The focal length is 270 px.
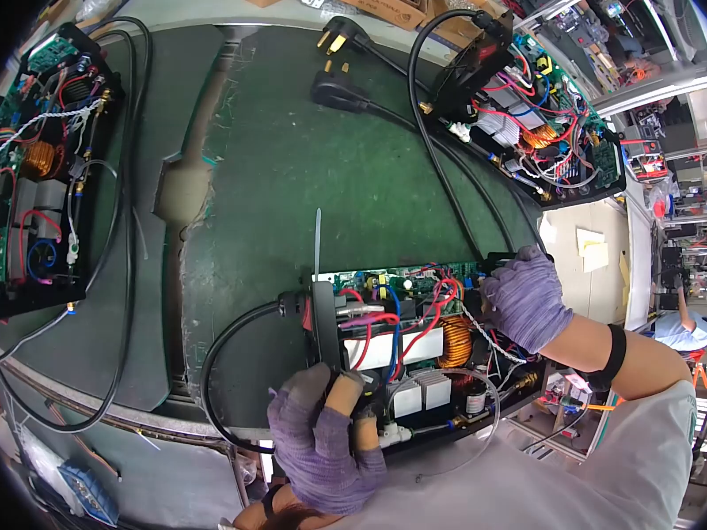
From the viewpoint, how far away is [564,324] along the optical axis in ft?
0.72

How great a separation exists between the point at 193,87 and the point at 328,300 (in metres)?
0.35

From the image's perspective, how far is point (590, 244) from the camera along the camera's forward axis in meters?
0.67

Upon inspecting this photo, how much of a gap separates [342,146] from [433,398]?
32.6 cm

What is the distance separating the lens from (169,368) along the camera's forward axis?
0.27 meters

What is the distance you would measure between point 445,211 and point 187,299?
0.36 meters

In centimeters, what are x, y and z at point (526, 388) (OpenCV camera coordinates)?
(23.4, 17.2, 28.9)

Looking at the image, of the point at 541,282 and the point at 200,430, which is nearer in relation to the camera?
the point at 541,282

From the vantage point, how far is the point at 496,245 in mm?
402

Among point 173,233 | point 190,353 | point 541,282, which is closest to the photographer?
point 541,282

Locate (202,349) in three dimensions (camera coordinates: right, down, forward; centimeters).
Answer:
(-18.3, 10.1, 28.1)

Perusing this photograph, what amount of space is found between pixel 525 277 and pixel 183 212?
445 millimetres

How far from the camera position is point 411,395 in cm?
25.9

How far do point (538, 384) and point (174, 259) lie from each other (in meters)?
0.53

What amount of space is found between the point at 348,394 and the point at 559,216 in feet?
2.46

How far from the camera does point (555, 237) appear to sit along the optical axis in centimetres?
58.9

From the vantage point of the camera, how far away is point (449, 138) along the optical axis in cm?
36.6

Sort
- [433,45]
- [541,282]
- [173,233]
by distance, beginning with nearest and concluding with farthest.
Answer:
1. [541,282]
2. [173,233]
3. [433,45]

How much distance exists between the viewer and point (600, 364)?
18.2cm

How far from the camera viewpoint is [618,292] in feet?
2.63

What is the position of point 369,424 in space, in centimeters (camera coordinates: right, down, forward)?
(1.2, 13.4, 20.1)

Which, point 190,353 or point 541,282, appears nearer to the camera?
point 541,282

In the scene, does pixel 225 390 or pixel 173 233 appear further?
pixel 173 233
